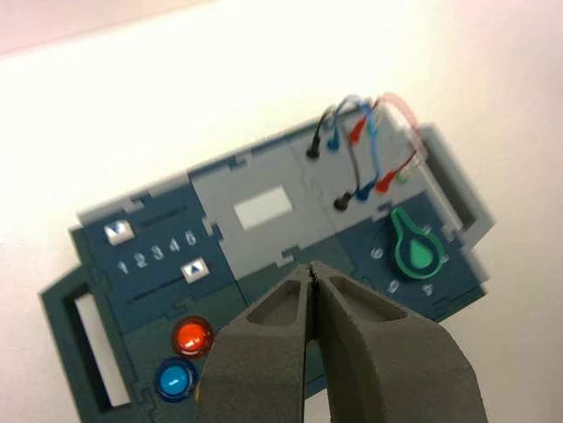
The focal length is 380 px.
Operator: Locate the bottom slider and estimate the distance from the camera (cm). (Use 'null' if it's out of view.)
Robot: column 195, row 270, 32.1 cm
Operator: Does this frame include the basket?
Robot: no
